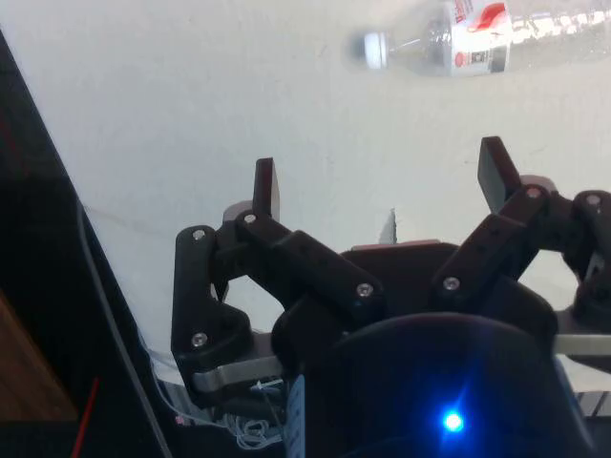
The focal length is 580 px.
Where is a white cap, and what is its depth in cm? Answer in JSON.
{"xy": [376, 52], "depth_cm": 51.6}
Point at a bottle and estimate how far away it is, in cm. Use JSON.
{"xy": [468, 37], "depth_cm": 48.7}
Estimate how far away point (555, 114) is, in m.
0.607
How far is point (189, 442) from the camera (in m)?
1.110
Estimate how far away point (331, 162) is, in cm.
65.4
